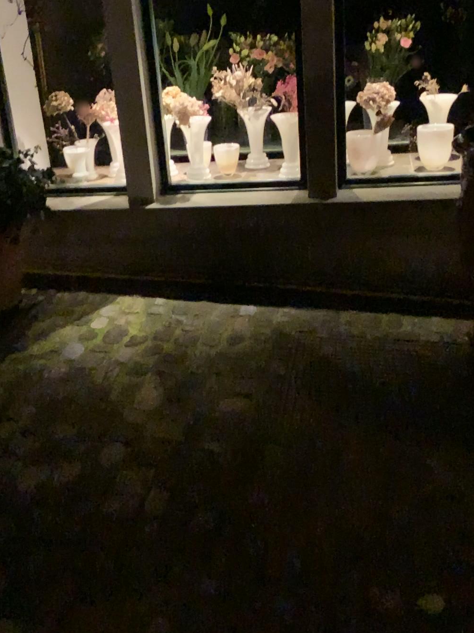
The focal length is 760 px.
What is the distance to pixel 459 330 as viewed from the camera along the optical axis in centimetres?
303

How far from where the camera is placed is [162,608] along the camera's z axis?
1738 millimetres

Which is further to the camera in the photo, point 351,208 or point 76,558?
point 351,208

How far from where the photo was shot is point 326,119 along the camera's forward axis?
127 inches

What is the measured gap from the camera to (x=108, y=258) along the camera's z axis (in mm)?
3461

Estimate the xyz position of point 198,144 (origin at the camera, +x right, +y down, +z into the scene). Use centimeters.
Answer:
(-18, -81, 354)

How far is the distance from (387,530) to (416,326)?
1250 millimetres

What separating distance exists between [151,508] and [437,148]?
87.4 inches

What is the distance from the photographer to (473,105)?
2.50 m

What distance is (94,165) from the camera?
379 centimetres

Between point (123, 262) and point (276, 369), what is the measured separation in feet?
3.47

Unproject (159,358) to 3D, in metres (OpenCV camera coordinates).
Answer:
(-0.29, 0.16, 2.83)

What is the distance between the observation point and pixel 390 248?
3.25m

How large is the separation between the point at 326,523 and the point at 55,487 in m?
0.75

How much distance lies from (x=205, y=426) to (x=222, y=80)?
2.08 meters

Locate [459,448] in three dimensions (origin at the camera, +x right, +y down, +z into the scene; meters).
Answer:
(0.66, 0.39, 2.30)

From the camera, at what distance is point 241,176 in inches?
136

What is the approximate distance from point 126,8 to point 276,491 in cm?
208

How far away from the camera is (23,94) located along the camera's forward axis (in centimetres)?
381
